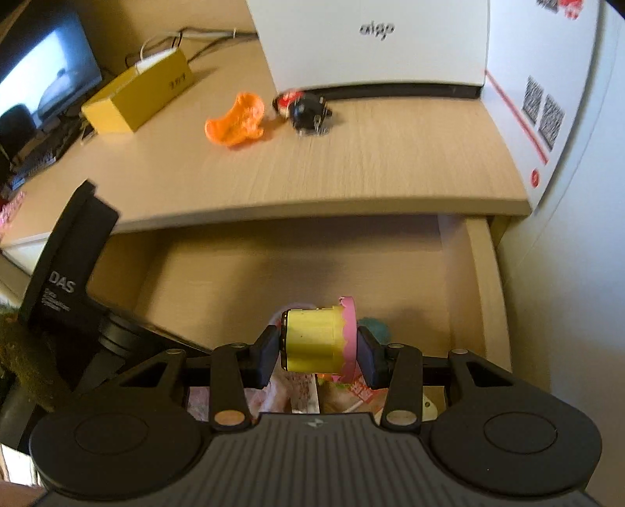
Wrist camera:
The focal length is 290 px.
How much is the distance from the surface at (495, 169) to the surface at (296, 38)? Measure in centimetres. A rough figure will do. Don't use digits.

twenty-one centimetres

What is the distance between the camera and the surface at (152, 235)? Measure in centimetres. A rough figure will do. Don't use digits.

thirty-eight centimetres

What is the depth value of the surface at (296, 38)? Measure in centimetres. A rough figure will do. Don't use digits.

twenty-one centimetres

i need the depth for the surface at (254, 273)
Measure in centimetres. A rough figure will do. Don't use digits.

thirty-three centimetres

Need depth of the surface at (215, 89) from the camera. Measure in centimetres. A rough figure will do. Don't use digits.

thirty-seven centimetres

